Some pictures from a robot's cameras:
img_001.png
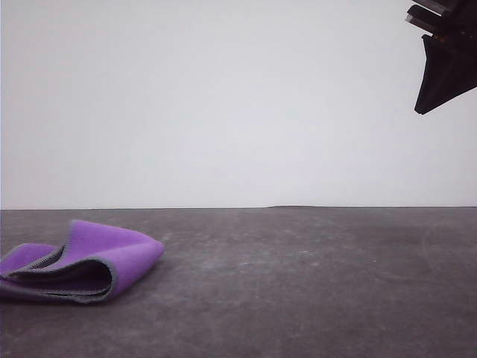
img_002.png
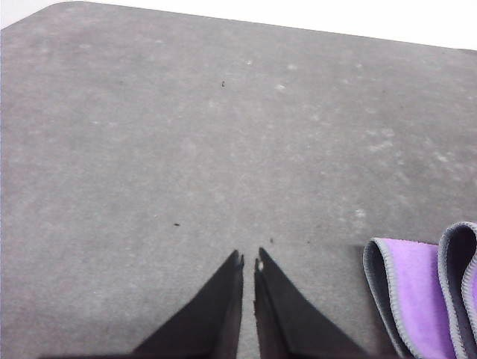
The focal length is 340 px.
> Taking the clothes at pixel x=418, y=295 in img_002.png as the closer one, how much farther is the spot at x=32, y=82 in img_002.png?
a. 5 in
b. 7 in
b
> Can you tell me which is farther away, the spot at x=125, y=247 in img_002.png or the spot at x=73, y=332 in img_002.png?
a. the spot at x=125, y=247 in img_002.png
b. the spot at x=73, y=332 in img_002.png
a
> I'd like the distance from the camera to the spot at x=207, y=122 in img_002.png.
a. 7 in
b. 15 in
b
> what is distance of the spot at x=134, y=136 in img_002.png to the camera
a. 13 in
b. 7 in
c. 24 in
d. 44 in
a
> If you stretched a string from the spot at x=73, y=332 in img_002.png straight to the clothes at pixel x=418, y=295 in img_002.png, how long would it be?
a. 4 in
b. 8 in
b
